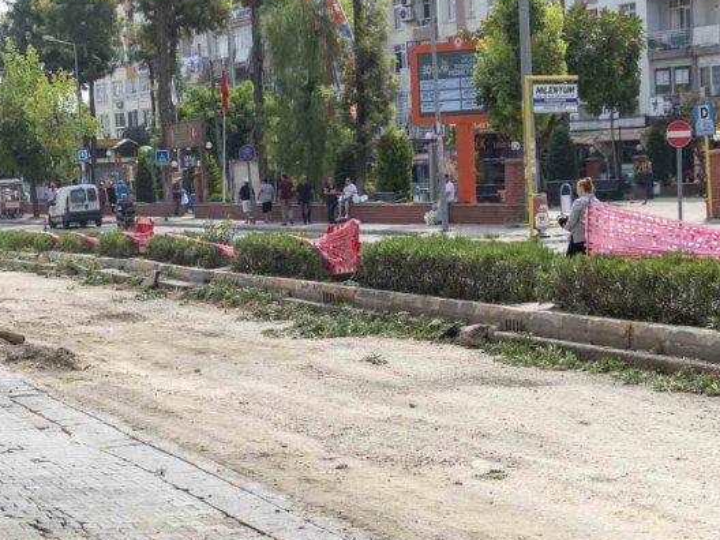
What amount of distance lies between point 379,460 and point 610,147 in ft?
186

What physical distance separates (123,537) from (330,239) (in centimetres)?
1297

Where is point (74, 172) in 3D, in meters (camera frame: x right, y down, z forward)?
(-15.20, -5.19, 73.76)

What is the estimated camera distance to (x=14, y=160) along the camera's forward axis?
241 ft

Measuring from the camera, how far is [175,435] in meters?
10.1

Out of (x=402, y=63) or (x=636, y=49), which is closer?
(x=636, y=49)

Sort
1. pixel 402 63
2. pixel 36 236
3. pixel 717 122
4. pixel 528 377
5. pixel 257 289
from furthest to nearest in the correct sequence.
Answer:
pixel 402 63 → pixel 717 122 → pixel 36 236 → pixel 257 289 → pixel 528 377

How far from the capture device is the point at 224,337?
16.6m

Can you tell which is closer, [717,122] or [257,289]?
[257,289]

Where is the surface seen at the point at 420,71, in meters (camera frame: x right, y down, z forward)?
(1.92, -6.28, 44.21)

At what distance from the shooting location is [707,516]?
7.23 meters

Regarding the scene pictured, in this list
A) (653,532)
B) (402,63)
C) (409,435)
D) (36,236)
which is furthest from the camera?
(402,63)

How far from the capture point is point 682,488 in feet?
25.8

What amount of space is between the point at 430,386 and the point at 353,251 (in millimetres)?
7342

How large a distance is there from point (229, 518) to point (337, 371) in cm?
601

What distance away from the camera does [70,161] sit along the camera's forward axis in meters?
73.8

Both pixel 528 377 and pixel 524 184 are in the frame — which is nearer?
pixel 528 377

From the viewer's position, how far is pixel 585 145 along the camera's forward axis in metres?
64.5

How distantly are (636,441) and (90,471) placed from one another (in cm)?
357

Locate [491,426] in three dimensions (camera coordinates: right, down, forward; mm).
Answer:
(940, 1116, 10072)

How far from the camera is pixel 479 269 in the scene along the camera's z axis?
1587 cm

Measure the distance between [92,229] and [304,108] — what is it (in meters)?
9.64

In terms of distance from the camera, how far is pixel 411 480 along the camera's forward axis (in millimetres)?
8308
